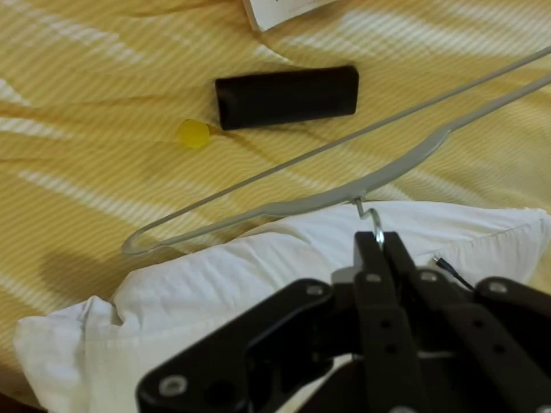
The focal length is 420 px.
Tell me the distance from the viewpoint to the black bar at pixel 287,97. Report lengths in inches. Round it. 18 in
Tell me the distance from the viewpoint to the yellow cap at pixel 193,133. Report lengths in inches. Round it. 18 in
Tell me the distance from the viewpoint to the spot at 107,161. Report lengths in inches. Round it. 18 in
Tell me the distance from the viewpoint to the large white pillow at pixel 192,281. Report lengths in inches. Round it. 18 in
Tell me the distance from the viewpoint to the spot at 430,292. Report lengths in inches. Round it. 5 in
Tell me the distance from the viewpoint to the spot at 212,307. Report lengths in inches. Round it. 17 in
